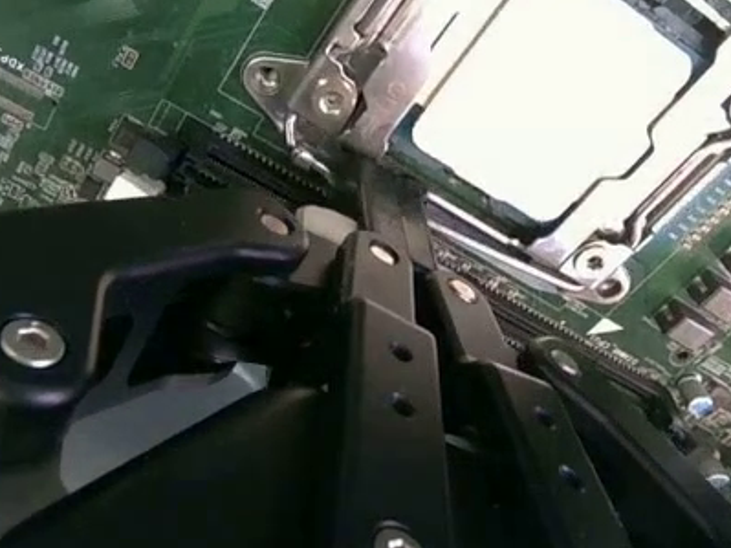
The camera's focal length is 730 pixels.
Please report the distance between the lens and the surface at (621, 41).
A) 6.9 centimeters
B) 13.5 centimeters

B

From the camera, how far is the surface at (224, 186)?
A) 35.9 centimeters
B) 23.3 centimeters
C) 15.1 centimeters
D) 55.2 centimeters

C

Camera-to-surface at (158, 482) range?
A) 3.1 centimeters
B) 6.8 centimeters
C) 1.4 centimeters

B

